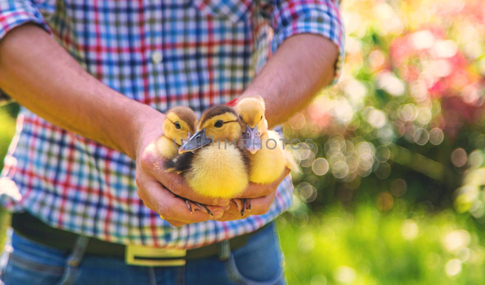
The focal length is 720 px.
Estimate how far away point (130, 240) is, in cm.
97.5
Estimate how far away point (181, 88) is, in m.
1.002
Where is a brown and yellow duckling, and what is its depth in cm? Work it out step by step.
Pixel: (215, 156)
Endpoints: (214, 197), (215, 106)
Span in pixels = √((215 - 214)² + (197 - 106)²) = 91 px
Actual span ≈ 10.1 cm
Distance = focal length × actual span / span in pixels = 720 × 10.1 / 91 = 79.9 cm
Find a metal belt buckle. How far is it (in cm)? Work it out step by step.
Pixel: (154, 256)
Endpoints: (125, 255), (185, 258)
Span in pixels = √((185 - 125)² + (258 - 255)²) = 60 px
Actual span ≈ 8.3 cm
Distance = focal length × actual span / span in pixels = 720 × 8.3 / 60 = 99.6 cm
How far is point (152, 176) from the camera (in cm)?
81.4
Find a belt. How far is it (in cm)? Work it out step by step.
Pixel: (116, 249)
Endpoints: (15, 231), (242, 245)
Span in pixels = √((242 - 15)² + (245 - 231)²) = 227 px
Actual span ≈ 31.2 cm
Distance = focal length × actual span / span in pixels = 720 × 31.2 / 227 = 99.0 cm
